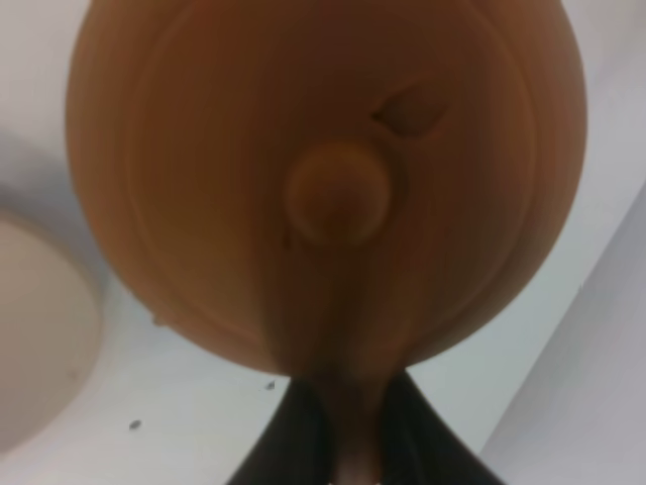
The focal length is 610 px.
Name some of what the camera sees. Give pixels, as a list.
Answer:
- brown teapot (323, 182)

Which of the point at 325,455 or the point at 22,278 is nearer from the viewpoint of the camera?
the point at 325,455

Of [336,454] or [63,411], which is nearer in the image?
[336,454]

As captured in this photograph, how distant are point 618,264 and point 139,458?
0.28 m

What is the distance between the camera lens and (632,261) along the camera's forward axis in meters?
0.36

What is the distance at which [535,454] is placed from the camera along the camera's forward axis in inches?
17.14

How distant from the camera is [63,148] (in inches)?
6.95

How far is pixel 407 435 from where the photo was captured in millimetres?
90

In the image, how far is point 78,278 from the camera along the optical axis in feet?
0.66

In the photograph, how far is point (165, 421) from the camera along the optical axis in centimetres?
26.3

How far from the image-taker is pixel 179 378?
0.25 metres

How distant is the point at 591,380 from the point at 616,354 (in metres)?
0.03

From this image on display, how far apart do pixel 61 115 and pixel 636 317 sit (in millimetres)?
340

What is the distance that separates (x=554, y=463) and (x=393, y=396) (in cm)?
38.3

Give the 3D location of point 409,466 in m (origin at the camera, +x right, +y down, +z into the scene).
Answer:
(0.012, 0.030, 0.084)

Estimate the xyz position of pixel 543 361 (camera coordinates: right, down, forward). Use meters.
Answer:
(0.146, 0.075, 0.403)

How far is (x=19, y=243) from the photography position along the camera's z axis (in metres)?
0.18

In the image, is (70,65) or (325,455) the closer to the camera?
(325,455)
